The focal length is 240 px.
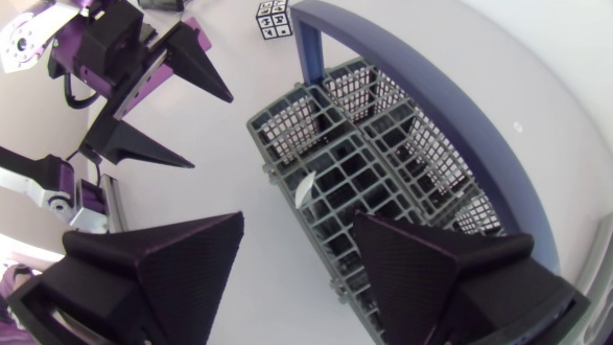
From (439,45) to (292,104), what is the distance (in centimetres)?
34.3

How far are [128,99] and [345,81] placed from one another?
0.20 meters

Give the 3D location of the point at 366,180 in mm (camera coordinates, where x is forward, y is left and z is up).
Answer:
(172, -44, -6)

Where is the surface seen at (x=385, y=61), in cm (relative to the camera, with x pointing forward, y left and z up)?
(8.2, -3.1, 4.3)

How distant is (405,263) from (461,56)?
1.431 ft

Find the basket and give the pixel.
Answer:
(394, 154)

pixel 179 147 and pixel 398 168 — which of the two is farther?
pixel 179 147

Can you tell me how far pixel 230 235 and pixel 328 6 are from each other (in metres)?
0.13

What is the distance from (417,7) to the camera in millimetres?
397

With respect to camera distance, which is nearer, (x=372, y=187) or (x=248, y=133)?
(x=372, y=187)

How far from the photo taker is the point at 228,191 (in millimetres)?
317

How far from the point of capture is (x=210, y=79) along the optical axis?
7.93 inches

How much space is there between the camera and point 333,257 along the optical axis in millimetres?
154

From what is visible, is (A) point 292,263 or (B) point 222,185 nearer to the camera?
(A) point 292,263

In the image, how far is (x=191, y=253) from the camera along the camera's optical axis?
0.07 metres

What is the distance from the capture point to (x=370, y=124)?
0.594ft

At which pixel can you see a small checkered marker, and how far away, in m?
(275, 19), 0.376 m

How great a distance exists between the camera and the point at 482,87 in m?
0.30

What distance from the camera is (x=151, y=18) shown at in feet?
2.14
